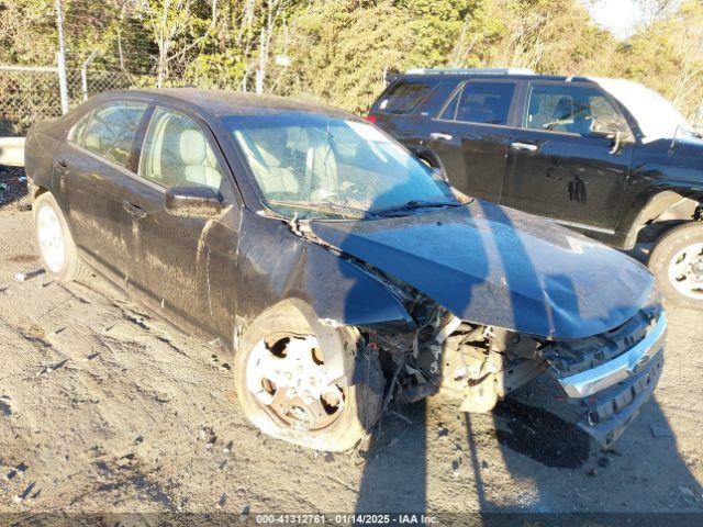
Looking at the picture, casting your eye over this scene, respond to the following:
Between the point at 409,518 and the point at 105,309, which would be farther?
the point at 105,309

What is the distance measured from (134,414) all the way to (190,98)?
77.4 inches

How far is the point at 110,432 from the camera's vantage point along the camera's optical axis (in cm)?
276

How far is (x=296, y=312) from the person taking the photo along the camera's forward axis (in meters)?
2.48

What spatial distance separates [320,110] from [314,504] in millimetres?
2581

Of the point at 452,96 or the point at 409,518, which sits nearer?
the point at 409,518

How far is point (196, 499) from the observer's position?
2375 millimetres

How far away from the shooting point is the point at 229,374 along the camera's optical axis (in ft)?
11.0

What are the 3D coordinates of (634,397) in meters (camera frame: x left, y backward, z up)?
(-1.36, -2.57, -0.65)

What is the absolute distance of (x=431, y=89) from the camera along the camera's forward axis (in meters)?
6.65

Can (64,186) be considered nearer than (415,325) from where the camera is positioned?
No

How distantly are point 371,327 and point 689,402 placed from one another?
2.47 metres

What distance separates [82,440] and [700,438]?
3.38m

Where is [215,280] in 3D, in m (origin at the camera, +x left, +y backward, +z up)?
(0.74, -2.90, -0.09)

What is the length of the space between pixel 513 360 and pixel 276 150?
1.75 m

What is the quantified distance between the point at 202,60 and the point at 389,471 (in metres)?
8.88

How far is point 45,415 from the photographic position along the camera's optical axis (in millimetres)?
2832

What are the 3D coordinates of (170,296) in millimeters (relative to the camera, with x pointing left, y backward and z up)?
(1099, -3244, -204)

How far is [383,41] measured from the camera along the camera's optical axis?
11258 millimetres

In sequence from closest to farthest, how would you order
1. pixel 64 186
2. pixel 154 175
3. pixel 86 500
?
pixel 86 500 < pixel 154 175 < pixel 64 186

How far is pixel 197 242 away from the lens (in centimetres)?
297

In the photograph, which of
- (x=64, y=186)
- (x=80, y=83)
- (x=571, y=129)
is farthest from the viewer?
(x=80, y=83)

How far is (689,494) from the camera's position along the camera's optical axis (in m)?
2.62
